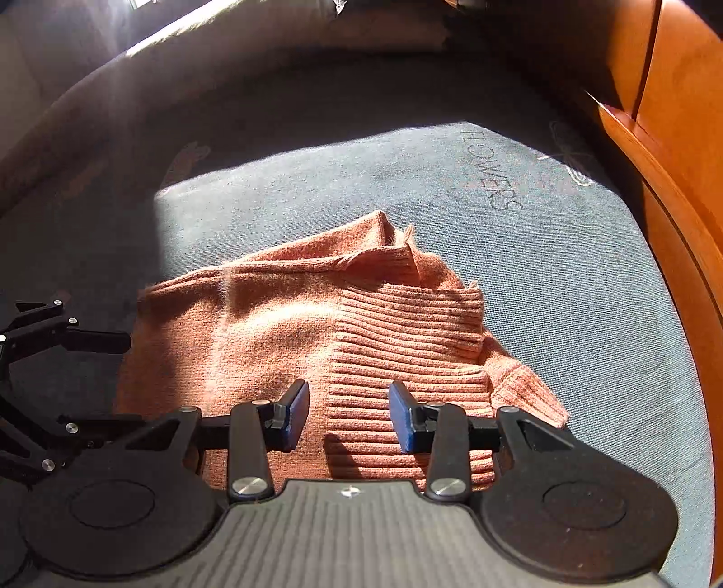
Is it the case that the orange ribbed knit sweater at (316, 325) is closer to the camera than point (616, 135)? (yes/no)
Yes

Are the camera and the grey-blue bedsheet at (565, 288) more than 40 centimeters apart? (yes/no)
No

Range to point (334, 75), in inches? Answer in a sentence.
The distance between the lens and point (334, 75) is 18.4 inches.

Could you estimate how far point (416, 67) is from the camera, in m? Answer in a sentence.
The distance from the camera to point (416, 67) is 0.438 meters.

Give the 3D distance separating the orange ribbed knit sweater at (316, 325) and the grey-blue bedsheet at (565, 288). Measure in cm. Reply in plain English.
Straight-line distance, the orange ribbed knit sweater at (316, 325) to the grey-blue bedsheet at (565, 288): 17.1 centimeters.

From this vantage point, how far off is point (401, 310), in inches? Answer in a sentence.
The depth of point (401, 310) is 7.5 inches.

